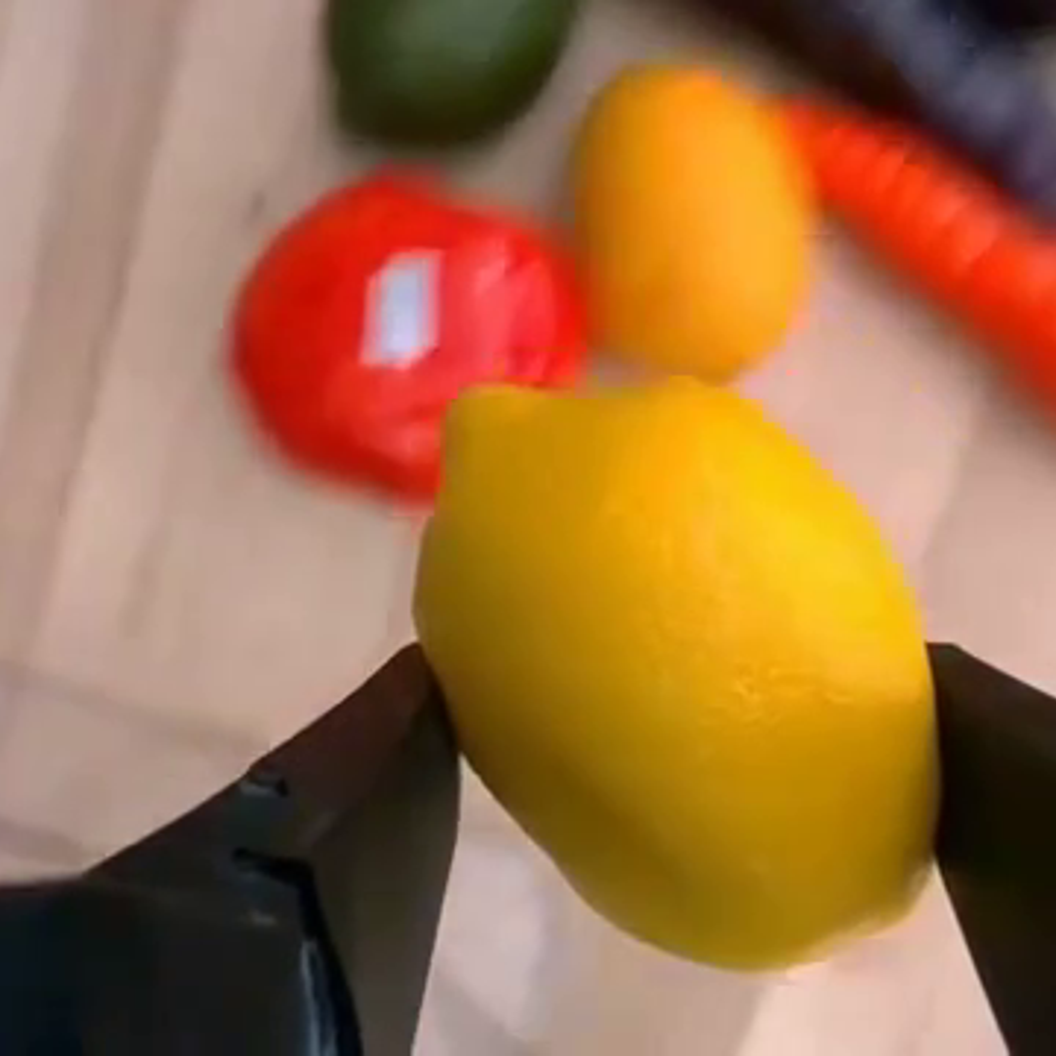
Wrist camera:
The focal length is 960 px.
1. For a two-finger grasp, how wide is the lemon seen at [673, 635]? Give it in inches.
1.8 inches
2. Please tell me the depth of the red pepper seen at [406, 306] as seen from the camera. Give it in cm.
20.0 centimeters
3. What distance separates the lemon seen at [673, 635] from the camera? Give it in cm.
8.3 centimeters
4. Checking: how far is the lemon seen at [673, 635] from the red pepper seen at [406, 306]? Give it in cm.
13.7 centimeters
